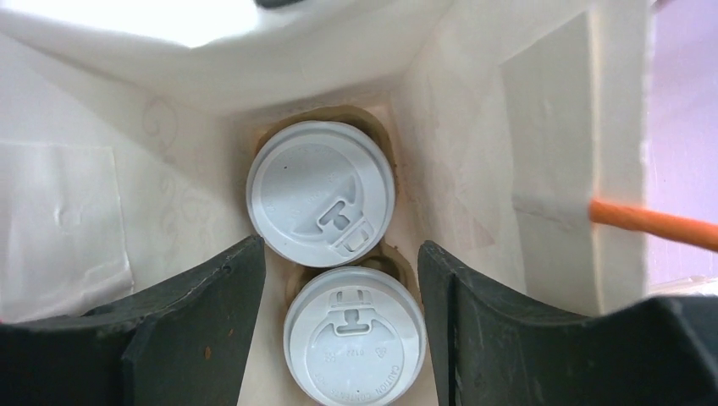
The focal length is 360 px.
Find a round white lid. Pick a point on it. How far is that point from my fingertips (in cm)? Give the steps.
Where the fingertips would meet: at (340, 245), depth ≈ 14.9 cm
Round white lid: at (320, 232), depth ≈ 16.4 cm
Forward = object depth - fingertip depth = 16.4 - 14.9 = 1.5 cm
Right of the fingertips ≈ -1.0 cm
Down from the fingertips ≈ -0.4 cm
Total distance = √(forward² + right² + down²) = √(1.5² + (-1.0)² + (-0.4)²) = 1.8 cm
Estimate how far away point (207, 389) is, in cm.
9.3
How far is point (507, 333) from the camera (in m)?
0.062
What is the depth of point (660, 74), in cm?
55.0
